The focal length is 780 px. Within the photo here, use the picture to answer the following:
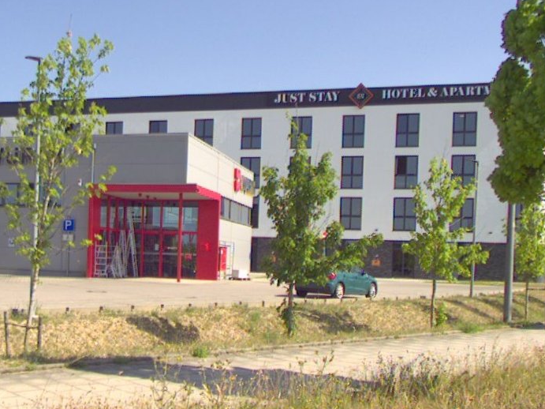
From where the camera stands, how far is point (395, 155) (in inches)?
2540

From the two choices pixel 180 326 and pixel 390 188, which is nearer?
pixel 180 326

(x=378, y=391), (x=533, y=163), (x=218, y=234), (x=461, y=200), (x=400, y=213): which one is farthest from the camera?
(x=400, y=213)

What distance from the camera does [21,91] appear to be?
503 inches

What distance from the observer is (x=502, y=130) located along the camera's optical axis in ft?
27.9

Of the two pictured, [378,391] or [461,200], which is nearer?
[378,391]

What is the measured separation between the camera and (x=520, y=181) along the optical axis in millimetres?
8336

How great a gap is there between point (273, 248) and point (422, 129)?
46963 millimetres

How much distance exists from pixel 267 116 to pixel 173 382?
58935mm

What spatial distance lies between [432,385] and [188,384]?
249cm

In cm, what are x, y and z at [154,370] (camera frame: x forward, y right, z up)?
(874, -133, -181)

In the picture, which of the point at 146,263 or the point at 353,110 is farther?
the point at 353,110

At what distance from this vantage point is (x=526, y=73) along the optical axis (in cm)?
906

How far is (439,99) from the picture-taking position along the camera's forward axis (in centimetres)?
6430

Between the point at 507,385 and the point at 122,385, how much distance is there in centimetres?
417

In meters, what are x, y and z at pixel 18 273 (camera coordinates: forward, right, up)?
(37.35, -12.59, -3.26)

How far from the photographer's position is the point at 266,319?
22786mm

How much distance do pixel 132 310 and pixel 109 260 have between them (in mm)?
18455

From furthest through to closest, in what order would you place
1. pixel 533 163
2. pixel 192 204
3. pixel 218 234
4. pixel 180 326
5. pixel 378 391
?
pixel 192 204, pixel 218 234, pixel 180 326, pixel 533 163, pixel 378 391

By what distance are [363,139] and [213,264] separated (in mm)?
28403

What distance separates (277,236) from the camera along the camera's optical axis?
64.7ft

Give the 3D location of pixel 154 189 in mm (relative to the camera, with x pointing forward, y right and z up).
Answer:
(35884, -5470, 711)

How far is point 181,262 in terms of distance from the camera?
36366 millimetres
